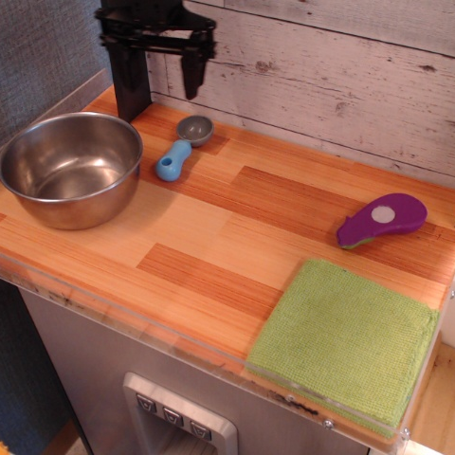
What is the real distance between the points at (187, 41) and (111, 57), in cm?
6.7
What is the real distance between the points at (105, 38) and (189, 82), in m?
0.077
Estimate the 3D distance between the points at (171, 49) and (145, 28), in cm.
2.8
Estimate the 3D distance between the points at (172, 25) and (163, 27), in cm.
0.8
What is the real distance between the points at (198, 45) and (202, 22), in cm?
1.8
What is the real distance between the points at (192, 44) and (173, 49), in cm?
2.0
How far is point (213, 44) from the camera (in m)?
0.472
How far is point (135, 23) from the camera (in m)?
0.460
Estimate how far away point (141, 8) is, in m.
0.448
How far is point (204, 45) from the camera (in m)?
0.471
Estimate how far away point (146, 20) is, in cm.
45.5
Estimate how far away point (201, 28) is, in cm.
45.4
